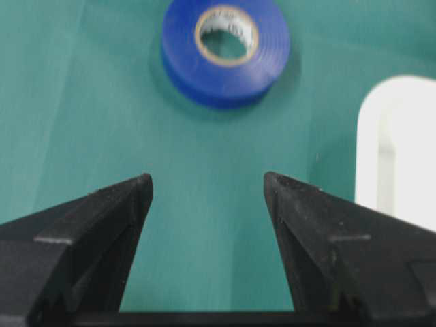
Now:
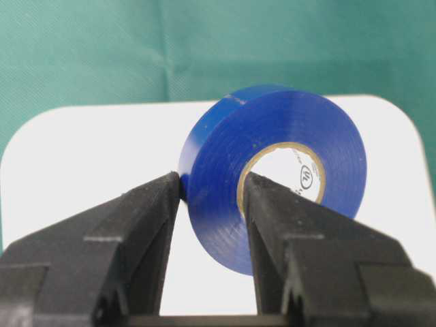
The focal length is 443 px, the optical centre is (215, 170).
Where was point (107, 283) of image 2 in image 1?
on the gripper
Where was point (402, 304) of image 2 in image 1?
on the gripper
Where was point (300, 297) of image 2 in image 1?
on the gripper
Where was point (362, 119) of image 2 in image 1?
out of view
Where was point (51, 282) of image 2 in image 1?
on the gripper
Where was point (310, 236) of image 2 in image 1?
on the gripper
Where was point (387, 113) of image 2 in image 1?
out of view
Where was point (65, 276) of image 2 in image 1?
on the gripper
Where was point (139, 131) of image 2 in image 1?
out of view
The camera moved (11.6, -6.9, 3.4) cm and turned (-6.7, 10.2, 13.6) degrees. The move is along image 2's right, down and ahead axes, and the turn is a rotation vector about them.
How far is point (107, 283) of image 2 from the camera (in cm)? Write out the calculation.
In image 1: it moves with the camera, so can't triangulate
Depth ≈ 8.2 cm
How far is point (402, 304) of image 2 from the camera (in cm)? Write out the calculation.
In image 1: it moves with the camera, so can't triangulate
Depth ≈ 7.5 cm
